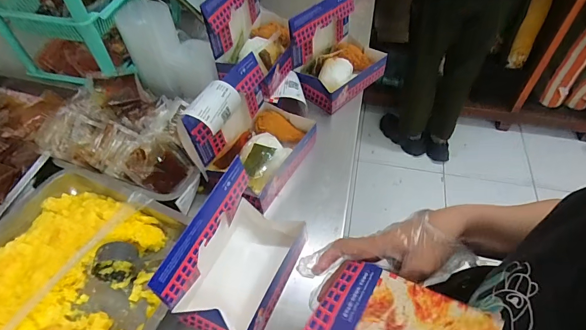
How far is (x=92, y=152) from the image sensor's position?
23.66 inches

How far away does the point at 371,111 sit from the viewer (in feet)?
6.332

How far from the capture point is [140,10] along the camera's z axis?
0.667 meters

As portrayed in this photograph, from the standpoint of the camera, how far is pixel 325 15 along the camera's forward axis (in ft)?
2.234

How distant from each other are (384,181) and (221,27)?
125.6 cm

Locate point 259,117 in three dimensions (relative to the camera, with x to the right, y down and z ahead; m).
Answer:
(-0.061, -0.088, 0.669)

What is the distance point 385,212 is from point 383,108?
59.6 cm

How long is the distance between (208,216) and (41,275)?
0.284 m

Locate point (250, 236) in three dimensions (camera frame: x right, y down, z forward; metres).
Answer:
(-0.063, 0.108, 0.553)

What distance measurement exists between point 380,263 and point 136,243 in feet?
1.218

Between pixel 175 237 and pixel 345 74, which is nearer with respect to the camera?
pixel 175 237

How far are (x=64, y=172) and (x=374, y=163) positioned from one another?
136.1 cm

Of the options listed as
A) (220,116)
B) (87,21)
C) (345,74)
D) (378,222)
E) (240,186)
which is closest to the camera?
(240,186)

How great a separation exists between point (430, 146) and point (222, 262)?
4.664ft

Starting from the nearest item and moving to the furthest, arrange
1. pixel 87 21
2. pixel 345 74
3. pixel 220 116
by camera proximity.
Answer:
pixel 220 116, pixel 87 21, pixel 345 74

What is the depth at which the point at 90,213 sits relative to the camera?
56.5cm

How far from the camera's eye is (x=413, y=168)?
5.642ft

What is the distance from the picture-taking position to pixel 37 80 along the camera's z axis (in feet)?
2.484

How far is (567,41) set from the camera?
4.867ft

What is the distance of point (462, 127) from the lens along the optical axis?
5.866 feet

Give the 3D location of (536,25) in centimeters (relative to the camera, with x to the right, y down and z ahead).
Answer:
(111.6, -63.8, 155.6)

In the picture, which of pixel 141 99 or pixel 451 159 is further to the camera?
pixel 451 159
